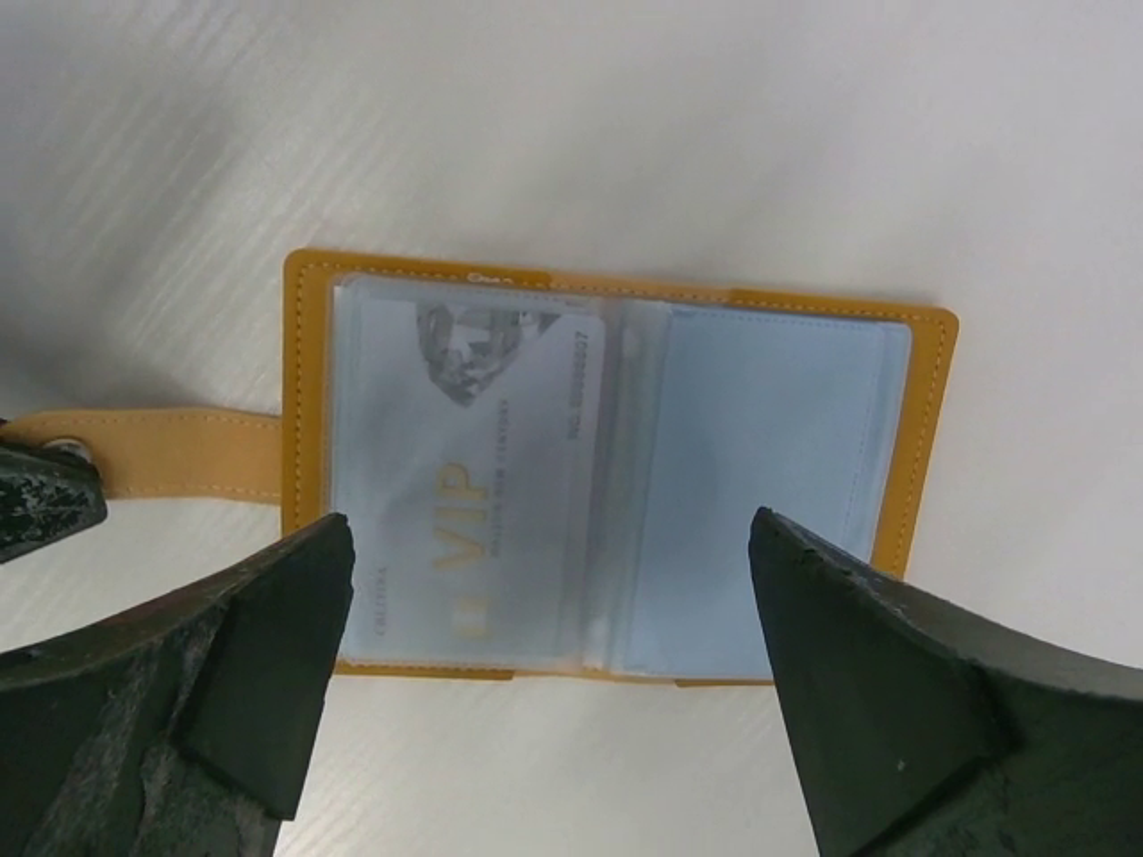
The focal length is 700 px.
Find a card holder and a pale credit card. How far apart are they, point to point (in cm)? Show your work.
Card holder: pixel (617, 304), depth ≈ 16.3 cm
Pale credit card: pixel (474, 482), depth ≈ 16.5 cm
Gap across the image ≈ 5.3 cm
Depth gap = 16.5 − 16.3 = 0.2 cm
Total distance = √(gap across the image² + depth gap²) = √(5.3² + 0.2²) = 5.3 cm
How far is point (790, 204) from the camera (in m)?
0.164
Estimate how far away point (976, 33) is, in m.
0.159
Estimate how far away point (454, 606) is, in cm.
17.2
